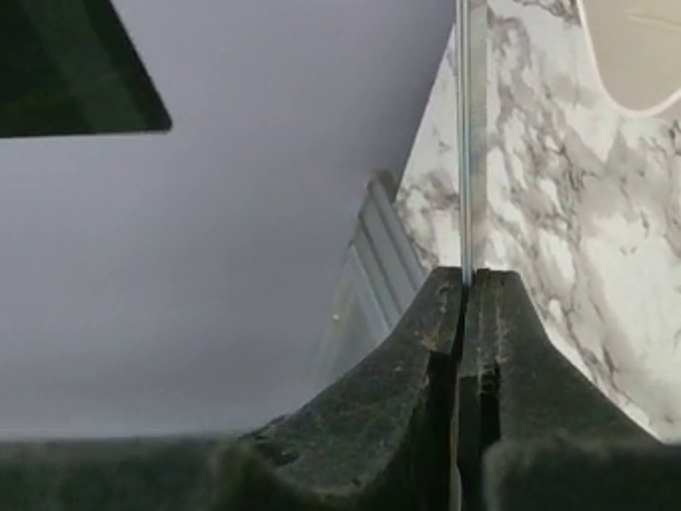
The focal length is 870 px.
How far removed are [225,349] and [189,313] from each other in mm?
53

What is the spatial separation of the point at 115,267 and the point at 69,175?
89 millimetres

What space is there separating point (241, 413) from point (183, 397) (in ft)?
0.187

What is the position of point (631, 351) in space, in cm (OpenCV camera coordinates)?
(13.4, 4.5, 38.8)

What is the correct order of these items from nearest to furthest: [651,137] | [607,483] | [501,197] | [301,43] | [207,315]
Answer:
1. [607,483]
2. [651,137]
3. [501,197]
4. [301,43]
5. [207,315]

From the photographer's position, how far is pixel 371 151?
2.274 ft

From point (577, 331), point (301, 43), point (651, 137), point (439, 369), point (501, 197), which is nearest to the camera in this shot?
point (439, 369)

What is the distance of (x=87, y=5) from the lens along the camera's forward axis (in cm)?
15.5

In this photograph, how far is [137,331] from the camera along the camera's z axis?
29.71 inches

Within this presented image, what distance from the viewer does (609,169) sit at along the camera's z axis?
40.8 centimetres

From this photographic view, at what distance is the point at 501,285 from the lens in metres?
0.131

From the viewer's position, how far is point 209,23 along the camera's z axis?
60.2 cm

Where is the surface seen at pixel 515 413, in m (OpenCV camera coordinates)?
(0.017, 0.015, 0.083)

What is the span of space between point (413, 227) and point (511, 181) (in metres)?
0.143

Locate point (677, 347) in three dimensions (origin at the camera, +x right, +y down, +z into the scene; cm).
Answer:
(14.4, 4.0, 35.7)

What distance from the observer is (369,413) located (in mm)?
86

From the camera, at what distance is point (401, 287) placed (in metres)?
0.647

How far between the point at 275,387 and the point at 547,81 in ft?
1.486

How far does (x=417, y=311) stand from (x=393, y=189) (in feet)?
1.911

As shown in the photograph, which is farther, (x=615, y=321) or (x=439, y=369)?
(x=615, y=321)

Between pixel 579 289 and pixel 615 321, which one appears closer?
pixel 615 321

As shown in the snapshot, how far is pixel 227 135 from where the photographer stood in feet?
2.164

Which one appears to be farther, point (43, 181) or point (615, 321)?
point (43, 181)
